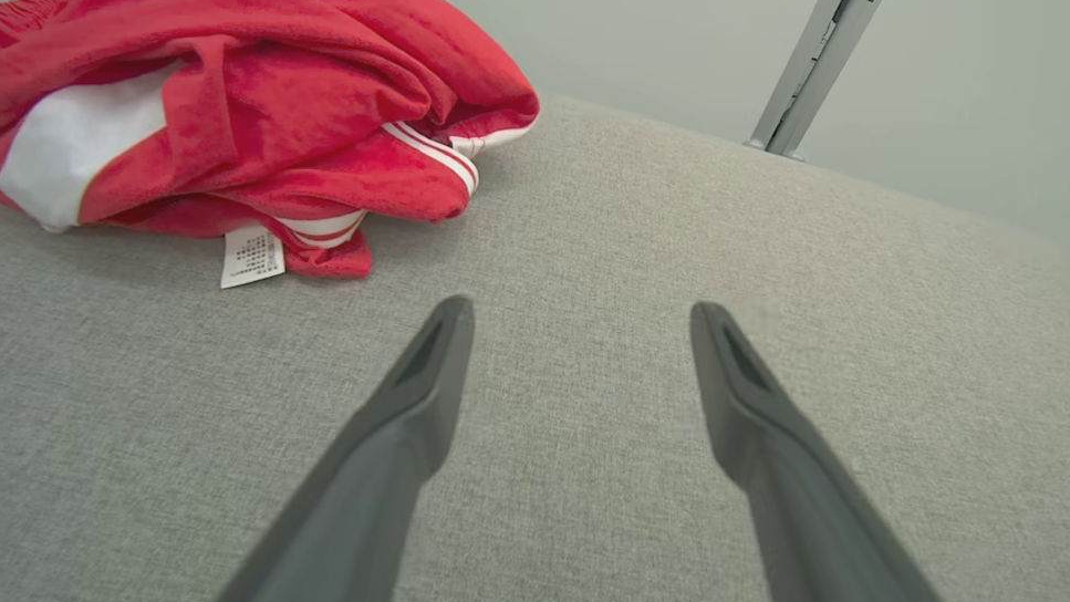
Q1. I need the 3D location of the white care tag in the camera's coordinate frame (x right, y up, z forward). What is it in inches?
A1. (-5.1, 0.4, 8.8)

